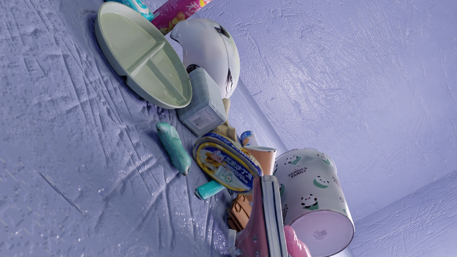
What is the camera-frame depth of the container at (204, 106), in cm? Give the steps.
Opposite edges: (188, 73), (219, 125)
Real size parallel to the image plane: about 13.2 cm
Size in pixels = sqrt((219 - 188)^2 + (125 - 73)^2) = 61 px
Focal length: about 330 px
Distance from the camera = focal length * real size / size in pixels = 330 * 13.2 / 61 = 71.4 cm
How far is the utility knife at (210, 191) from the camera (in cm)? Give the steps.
Opposite edges: (197, 195), (220, 184)
Real size parallel to the image plane: about 4.8 cm
Size in pixels = sqrt((220 - 197)^2 + (195 - 184)^2) = 25 px
Distance from the camera = focal length * real size / size in pixels = 330 * 4.8 / 25 = 63.4 cm
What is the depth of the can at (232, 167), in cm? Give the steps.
Opposite edges: (195, 143), (252, 190)
Real size parallel to the image plane: about 14.4 cm
Size in pixels = sqrt((252 - 195)^2 + (190 - 143)^2) = 74 px
Distance from the camera = focal length * real size / size in pixels = 330 * 14.4 / 74 = 64.2 cm
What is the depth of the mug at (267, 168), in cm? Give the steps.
Opposite edges: (249, 145), (252, 201)
Real size parallel to the image plane: about 12.9 cm
Size in pixels = sqrt((252 - 249)^2 + (201 - 145)^2) = 56 px
Distance from the camera = focal length * real size / size in pixels = 330 * 12.9 / 56 = 76.0 cm
